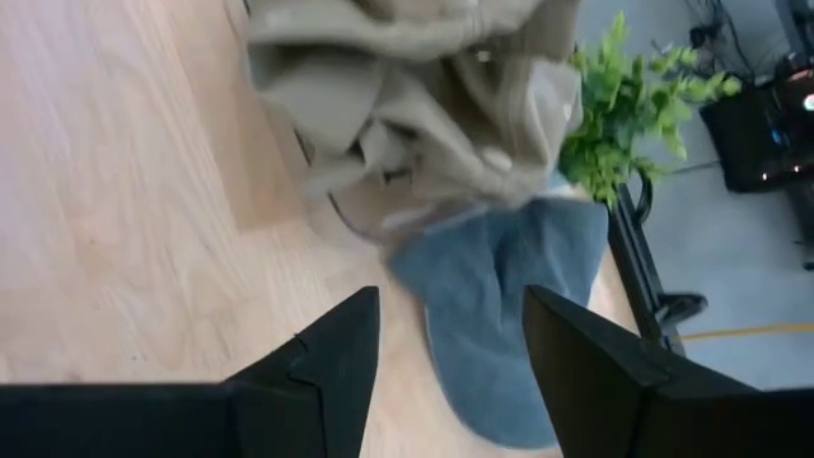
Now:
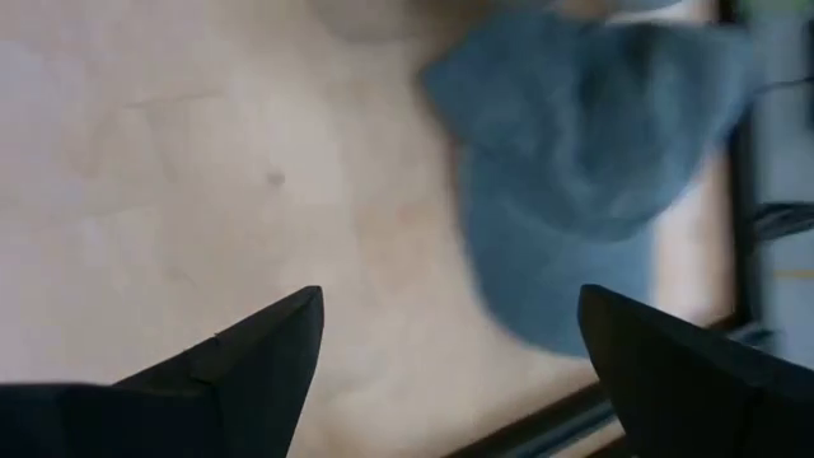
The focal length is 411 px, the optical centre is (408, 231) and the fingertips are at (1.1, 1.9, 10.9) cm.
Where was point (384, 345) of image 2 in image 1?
out of view
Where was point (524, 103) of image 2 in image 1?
[459, 276]
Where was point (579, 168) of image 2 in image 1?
[505, 312]
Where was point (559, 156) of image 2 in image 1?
[489, 307]
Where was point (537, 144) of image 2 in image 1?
[473, 301]
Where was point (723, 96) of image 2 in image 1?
[593, 245]
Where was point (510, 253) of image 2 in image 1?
[469, 377]
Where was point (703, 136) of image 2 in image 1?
[588, 275]
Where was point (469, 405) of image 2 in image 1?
out of view
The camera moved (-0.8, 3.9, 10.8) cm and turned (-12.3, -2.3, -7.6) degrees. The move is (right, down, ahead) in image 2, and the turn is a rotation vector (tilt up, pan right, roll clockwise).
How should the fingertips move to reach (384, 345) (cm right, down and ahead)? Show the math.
Match in image 1: out of view, so can't triangulate
Depth by eye ≈ 24.1 cm
Right of the camera = (x - centre x) × depth / focal length = (384 - 408) × 24.1 / 411 = -1.4 cm
Down from the camera = (y - centre y) × depth / focal length = (345 - 231) × 24.1 / 411 = 6.7 cm
From the fingertips = (right, down, depth) - fingertips = (-1.4, 6.7, 24.1) - (1.1, 1.9, 10.9) = (-2.5, 4.8, 13.2) cm
Between the fingers? no
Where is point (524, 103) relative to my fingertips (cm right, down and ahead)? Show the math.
Match in image 1: (459, 276)
Lens distortion: small
Without the rotation = (459, 276) rotated by (12.3, 2.3, 7.6) degrees = (475, 195)
Shift in y = 195 - 103 = 92 px
Pixels from centre = 195 - 231 = -36 px
Depth = (focal length × move down - pixels from centre × move ahead) / shift = (411 × 3.9 - (-36) × 10.8) / 92 = (1602.9 - (-388.8)) / 92 = 1991.7 / 92 = 21.6 cm
Right of the camera = (x - centre x) × depth / focal length = (524 - 408) × 21.6 / 411 = 6.1 cm
Down from the camera = (y - centre y) × depth / focal length = (103 - 231) × 21.6 / 411 = -6.7 cm
From the fingertips = (right, down, depth) - fingertips = (6.1, -6.7, 21.6) - (1.1, 1.9, 10.9) = (5.0, -8.6, 10.7) cm
Between the fingers? no
